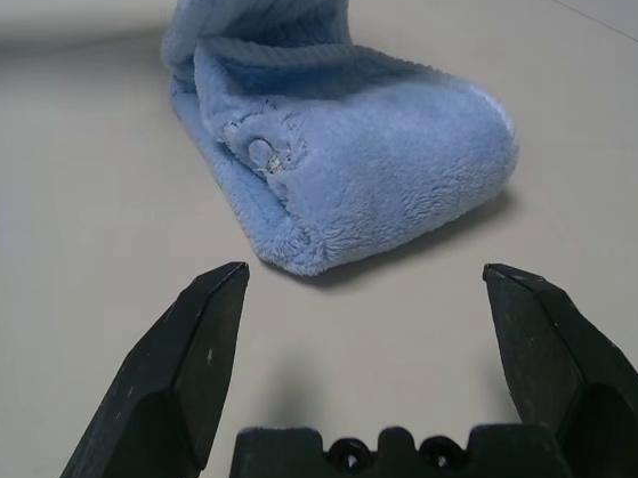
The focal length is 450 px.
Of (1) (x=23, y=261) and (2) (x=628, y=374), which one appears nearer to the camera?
(2) (x=628, y=374)

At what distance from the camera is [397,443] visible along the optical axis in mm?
64

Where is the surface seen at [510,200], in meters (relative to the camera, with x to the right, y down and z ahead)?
(0.101, -0.020, 0.236)

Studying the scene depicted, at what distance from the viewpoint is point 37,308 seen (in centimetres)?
17.5

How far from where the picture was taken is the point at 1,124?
24.8cm

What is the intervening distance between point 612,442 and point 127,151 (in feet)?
0.787

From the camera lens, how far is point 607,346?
0.272 ft

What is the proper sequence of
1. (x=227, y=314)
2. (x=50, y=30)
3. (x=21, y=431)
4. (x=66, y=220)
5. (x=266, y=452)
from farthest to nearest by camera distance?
1. (x=50, y=30)
2. (x=66, y=220)
3. (x=21, y=431)
4. (x=227, y=314)
5. (x=266, y=452)

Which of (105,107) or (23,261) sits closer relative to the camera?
(23,261)

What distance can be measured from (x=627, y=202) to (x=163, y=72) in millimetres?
290

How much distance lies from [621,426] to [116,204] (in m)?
0.209

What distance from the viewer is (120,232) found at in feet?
0.667

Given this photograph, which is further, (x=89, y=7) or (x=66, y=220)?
(x=89, y=7)

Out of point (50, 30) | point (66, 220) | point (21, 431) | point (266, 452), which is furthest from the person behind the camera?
point (50, 30)

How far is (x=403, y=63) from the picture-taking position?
0.227 meters

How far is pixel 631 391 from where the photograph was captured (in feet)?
0.241

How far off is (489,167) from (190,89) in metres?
0.170

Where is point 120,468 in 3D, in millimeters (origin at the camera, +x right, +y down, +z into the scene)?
(-30, 35, 68)

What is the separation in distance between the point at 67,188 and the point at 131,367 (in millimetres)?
172

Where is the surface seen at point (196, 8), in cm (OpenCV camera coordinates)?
(-5.3, -10.0, 19.4)

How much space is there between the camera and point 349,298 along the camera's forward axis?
18.9 cm

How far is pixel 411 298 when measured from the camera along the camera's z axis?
191 mm

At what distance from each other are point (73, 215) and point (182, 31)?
99 millimetres
